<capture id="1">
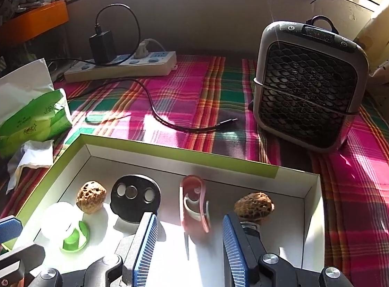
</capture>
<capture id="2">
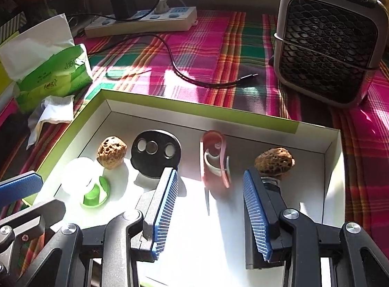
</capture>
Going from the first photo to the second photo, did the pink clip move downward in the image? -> No.
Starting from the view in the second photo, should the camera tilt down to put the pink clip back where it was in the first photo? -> No.
